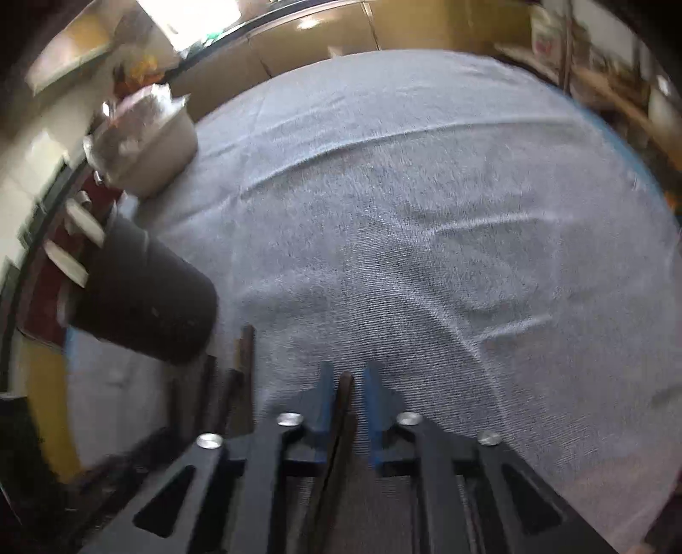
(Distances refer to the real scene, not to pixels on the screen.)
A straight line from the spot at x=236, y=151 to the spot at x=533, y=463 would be thirty-nine centimetres long.
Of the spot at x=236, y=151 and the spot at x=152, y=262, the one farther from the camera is the spot at x=236, y=151.
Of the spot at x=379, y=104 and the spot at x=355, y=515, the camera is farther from the spot at x=379, y=104.
